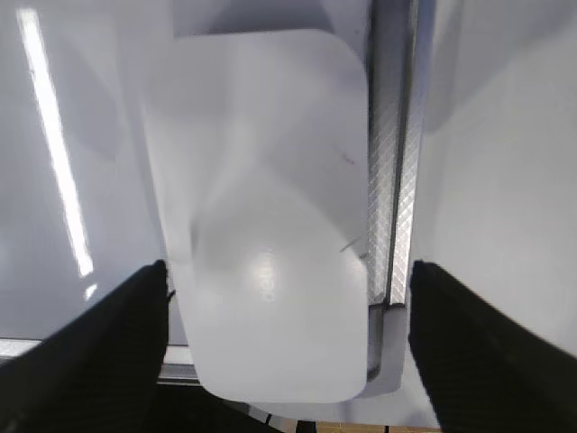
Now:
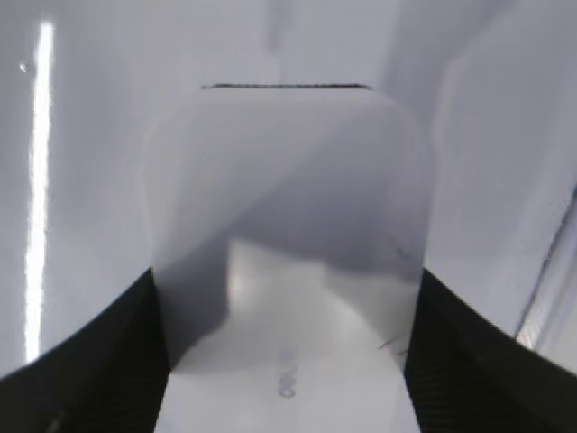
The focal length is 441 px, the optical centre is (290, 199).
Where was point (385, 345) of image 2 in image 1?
moved
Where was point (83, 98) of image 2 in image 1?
out of view
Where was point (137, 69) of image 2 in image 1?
out of view
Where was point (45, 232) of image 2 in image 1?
out of view
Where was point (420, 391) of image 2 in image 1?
on the gripper
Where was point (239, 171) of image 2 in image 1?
out of view
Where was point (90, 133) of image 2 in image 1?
out of view
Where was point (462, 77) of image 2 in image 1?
out of view
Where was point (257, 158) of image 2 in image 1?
out of view
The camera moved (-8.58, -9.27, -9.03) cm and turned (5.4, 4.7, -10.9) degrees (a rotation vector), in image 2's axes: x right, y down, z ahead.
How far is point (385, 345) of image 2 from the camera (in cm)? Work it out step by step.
Same point in image 1: it moved, so can't triangulate
Depth by eye: about 10.9 cm
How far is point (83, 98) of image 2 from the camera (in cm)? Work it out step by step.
Same point in image 1: out of view, so can't triangulate
Depth by eye: about 20.7 cm
